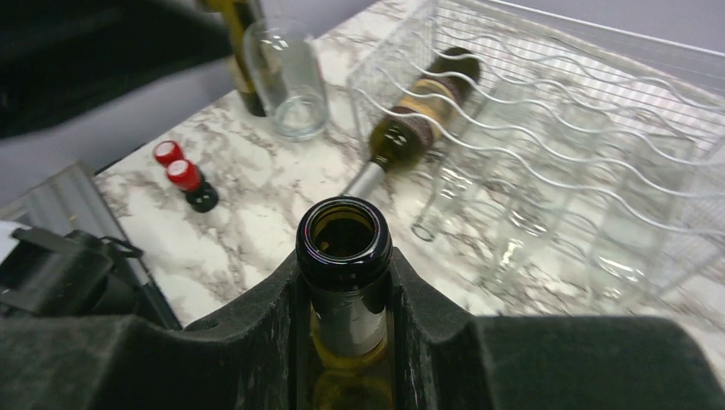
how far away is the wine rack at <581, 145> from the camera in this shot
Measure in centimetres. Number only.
49.8
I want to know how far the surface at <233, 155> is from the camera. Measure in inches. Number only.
22.0
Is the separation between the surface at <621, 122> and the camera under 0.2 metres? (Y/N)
N
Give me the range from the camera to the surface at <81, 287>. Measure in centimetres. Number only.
33.5
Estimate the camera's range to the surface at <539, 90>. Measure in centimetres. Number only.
56.0
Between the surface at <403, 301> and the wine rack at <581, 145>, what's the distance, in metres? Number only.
0.508
